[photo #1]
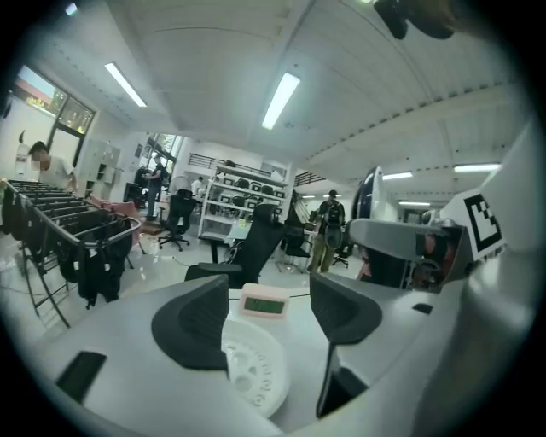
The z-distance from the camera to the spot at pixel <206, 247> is 2.6m.
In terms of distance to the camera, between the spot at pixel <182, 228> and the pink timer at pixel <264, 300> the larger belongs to the spot at pixel <182, 228>.
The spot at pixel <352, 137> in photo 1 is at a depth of 2.1m.
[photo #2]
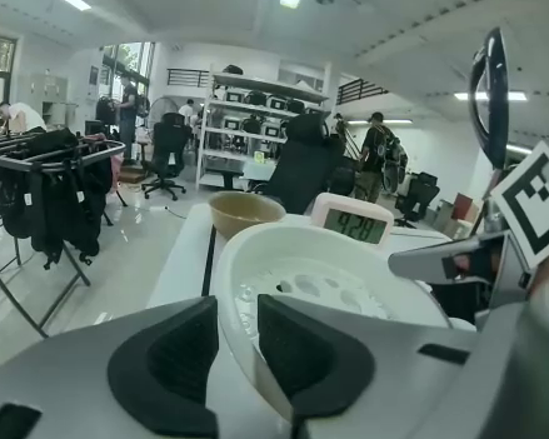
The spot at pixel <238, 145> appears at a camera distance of 3.1m.
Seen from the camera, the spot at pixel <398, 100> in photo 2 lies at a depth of 4.1m.
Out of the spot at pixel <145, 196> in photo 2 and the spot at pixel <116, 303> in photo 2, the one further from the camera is the spot at pixel <145, 196> in photo 2.
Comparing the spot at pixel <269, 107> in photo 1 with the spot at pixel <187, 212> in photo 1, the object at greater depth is the spot at pixel <187, 212> in photo 1.
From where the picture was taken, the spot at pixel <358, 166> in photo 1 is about 3.2m away.
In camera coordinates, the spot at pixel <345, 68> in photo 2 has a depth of 2.9m.
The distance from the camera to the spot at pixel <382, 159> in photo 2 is 2.6m.
